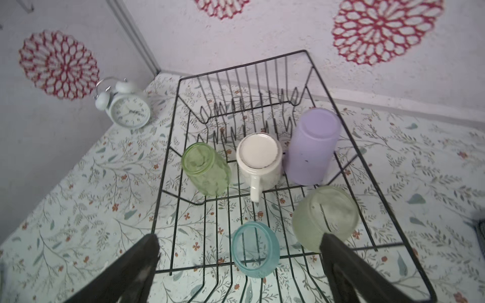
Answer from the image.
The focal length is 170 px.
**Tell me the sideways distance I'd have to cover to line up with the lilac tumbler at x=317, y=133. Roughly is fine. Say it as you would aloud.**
one hundred thirteen millimetres right

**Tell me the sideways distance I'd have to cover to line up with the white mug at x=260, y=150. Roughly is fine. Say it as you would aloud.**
thirty-seven millimetres right

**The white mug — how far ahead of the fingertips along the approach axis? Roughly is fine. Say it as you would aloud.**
two hundred three millimetres

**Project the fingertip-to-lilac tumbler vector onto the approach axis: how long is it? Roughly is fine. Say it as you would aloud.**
one hundred sixty-four millimetres

